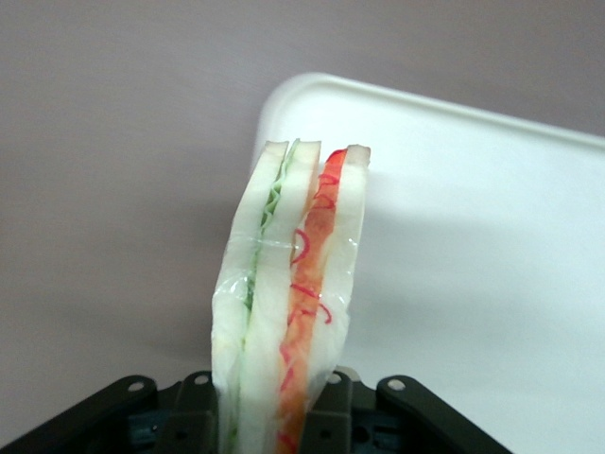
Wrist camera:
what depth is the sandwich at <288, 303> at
about 11 centimeters

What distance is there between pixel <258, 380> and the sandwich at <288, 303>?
about 2 centimeters

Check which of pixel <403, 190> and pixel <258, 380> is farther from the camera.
pixel <403, 190>

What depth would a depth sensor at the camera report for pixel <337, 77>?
about 23 centimeters

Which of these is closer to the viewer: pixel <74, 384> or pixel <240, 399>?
pixel <240, 399>

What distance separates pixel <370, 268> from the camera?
about 25 centimeters

